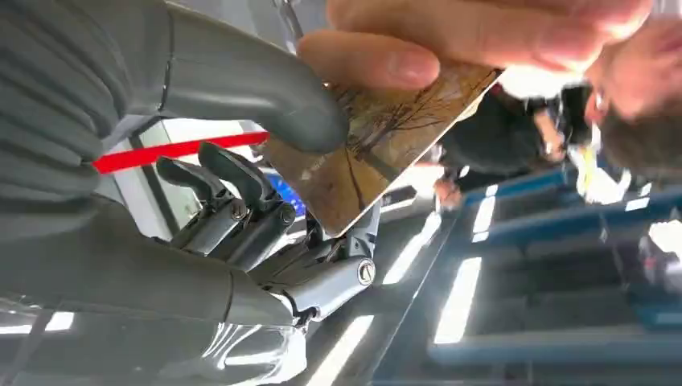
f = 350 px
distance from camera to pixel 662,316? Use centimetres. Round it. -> Its depth is about 190 cm.
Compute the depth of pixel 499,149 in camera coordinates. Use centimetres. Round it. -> 193 cm, roughly.
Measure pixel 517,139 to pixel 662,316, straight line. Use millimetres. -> It's about 1262 mm.
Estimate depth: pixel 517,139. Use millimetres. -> Roughly 1889 mm from the viewpoint.
